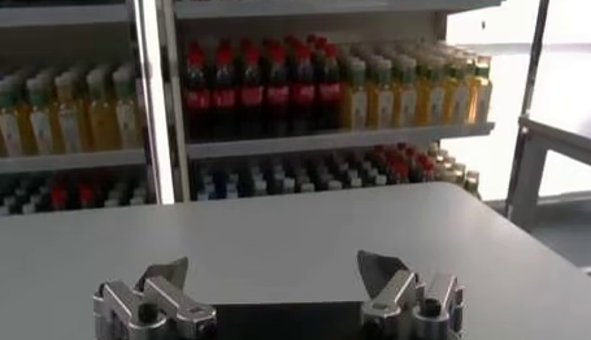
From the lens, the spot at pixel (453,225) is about 57.0 centimetres away.
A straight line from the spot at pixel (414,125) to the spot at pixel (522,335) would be 90.5 centimetres long.
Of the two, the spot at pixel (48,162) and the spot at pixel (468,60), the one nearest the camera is the spot at pixel (48,162).
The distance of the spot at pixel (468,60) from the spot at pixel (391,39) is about 36.2 centimetres.
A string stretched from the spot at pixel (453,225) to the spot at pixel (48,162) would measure 97.0 centimetres.
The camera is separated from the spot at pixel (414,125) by 124.0 centimetres.
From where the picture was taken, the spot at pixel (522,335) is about 38.7 centimetres away.
